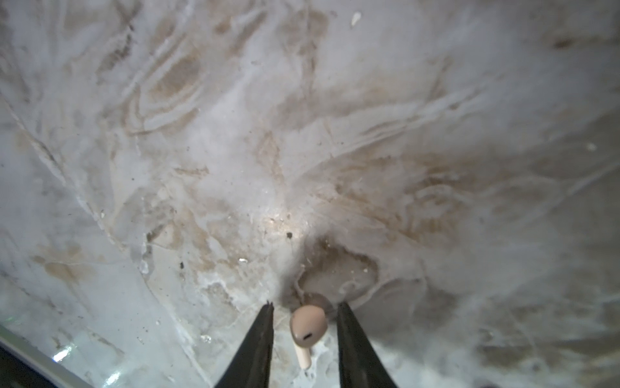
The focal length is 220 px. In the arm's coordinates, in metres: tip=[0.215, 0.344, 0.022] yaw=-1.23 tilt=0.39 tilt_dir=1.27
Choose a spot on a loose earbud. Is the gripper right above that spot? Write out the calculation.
Loose earbud: at (307, 327)
Spot straight below the gripper: (303, 315)
Error right in the picture ≈ 0.003 m
Error up in the picture ≈ -0.004 m
Picture right, in the arm's axes = (cos(yaw), sin(yaw)) = (cos(-1.23), sin(-1.23)) = (0.334, -0.942)
Picture up, in the arm's axes = (-sin(yaw), cos(yaw)) = (0.942, 0.334)
Move = error right × picture right + error up × picture up = 0.003 × (0.334, -0.942) + (-0.004) × (0.942, 0.334) = (-0.003, -0.004) m
New position = tip + move = (0.215, 0.344) + (-0.003, -0.004) = (0.212, 0.340) m
Length of the move = √((-0.003)² + (-0.004)²) = 0.005 m
Lined up (within 0.02 m)? 0.005 < 0.02, so yes
